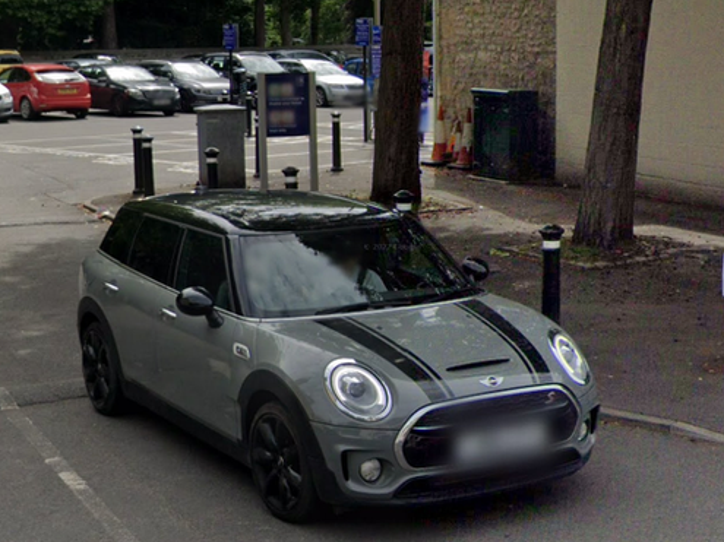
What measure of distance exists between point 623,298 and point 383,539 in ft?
20.1

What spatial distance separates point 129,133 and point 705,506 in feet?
85.1

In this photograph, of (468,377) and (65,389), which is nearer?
(468,377)

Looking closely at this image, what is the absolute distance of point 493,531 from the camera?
22.9 ft

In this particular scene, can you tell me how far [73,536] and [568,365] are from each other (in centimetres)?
267

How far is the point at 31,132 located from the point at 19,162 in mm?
7867

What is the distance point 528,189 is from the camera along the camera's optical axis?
19.8 meters

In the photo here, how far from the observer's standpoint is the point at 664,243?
15.0m

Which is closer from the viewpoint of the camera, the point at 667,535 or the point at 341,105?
the point at 667,535

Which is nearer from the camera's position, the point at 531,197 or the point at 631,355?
the point at 631,355

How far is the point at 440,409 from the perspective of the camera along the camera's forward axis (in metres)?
6.69

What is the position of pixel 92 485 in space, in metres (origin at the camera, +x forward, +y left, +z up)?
(7.78, 1.50, -1.20)

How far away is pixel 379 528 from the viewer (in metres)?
7.04

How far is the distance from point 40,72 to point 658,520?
32079 millimetres

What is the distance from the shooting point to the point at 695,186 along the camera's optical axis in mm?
17778

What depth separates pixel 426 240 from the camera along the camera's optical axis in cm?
849

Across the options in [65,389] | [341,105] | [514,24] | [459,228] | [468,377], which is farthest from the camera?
[341,105]

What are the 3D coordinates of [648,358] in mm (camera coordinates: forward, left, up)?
(10419, -2138, -653)

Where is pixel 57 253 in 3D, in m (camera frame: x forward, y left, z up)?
(15.59, 3.41, 0.20)

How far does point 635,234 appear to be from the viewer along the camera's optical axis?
15349mm

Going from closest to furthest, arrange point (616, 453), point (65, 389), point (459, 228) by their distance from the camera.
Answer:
1. point (616, 453)
2. point (65, 389)
3. point (459, 228)

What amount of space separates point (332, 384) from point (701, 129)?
11.8 m

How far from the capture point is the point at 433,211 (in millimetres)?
17599
